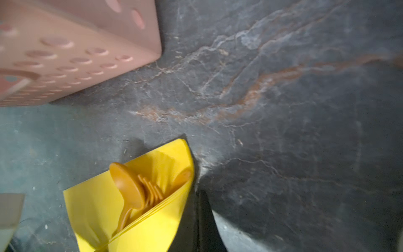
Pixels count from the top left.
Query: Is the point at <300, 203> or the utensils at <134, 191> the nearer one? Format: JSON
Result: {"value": "point at <300, 203>"}
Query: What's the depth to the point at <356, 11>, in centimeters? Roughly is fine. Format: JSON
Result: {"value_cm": 6}
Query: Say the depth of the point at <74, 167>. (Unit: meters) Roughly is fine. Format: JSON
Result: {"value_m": 0.17}
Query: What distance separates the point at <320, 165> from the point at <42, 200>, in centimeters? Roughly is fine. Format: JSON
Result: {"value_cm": 34}
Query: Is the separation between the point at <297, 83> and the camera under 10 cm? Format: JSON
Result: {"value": true}
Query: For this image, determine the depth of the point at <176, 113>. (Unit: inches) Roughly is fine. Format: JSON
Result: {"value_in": 4}
